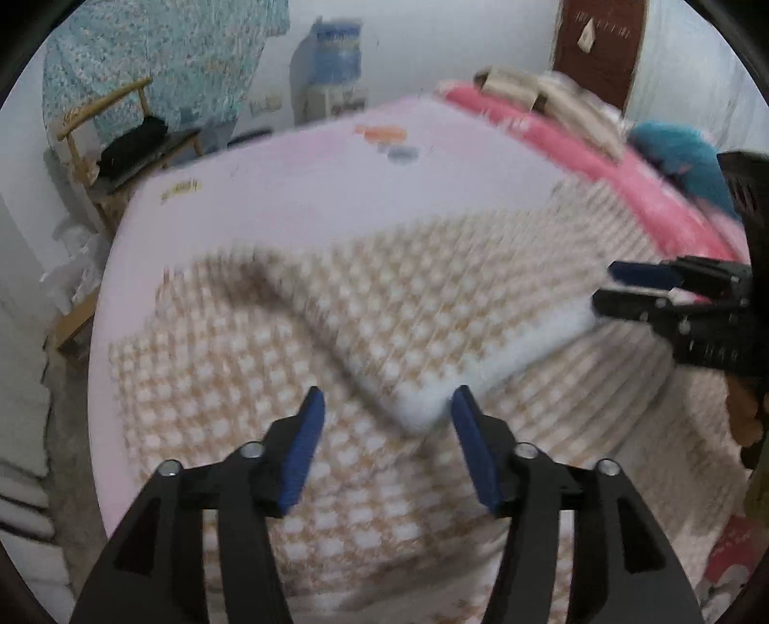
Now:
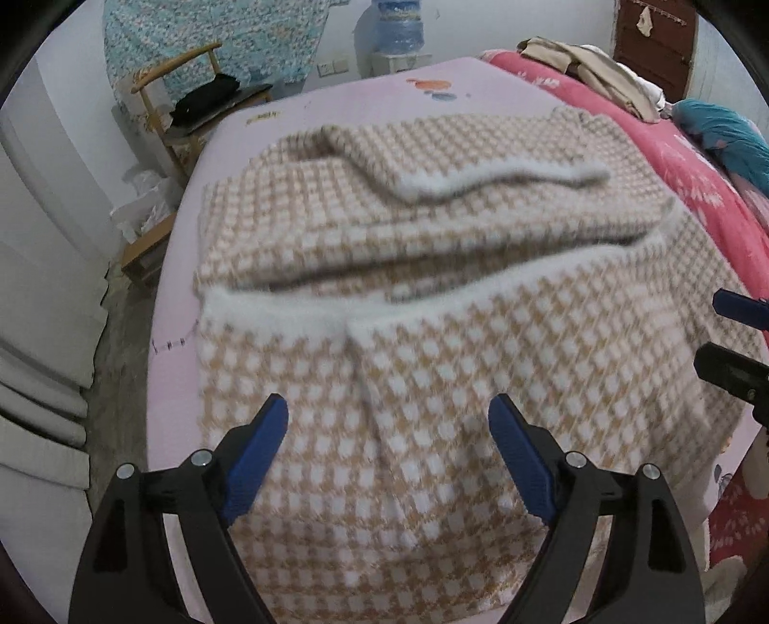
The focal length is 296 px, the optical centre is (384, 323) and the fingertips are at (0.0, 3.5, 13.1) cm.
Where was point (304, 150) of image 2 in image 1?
[233, 283]
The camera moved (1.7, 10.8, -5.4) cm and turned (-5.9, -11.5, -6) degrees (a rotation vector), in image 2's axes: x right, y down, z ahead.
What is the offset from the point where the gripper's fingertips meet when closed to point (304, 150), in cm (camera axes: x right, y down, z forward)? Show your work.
In image 1: (233, 283)
Lens distortion: too large to triangulate
Estimated depth ≈ 22.5 cm
Right of the camera ≈ -7.1 cm
Down from the camera ≈ -15.5 cm
Offset = (right, down, depth) − fingertips = (-7.1, -15.5, 22.5) − (0.0, 3.5, 13.1) = (-7.1, -19.0, 9.4) cm
Between the fingers? no
